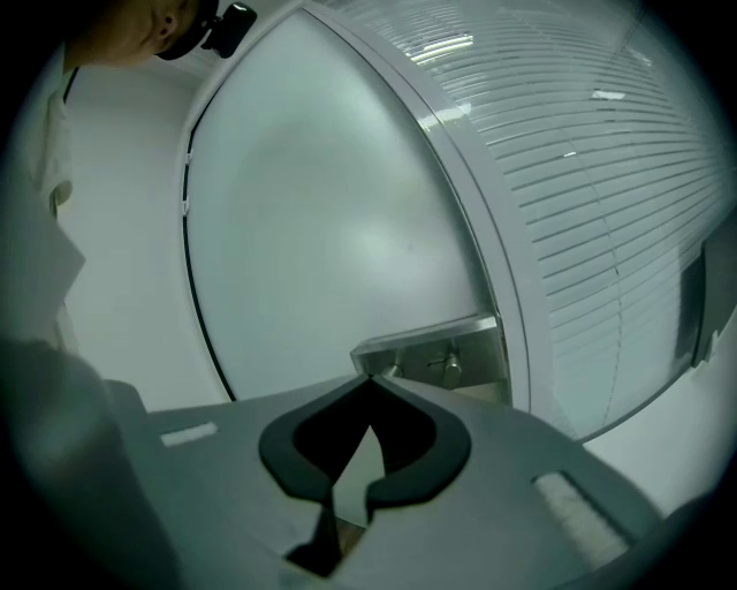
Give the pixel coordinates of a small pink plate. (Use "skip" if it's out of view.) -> skip
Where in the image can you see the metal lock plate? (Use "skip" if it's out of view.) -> column 442, row 352
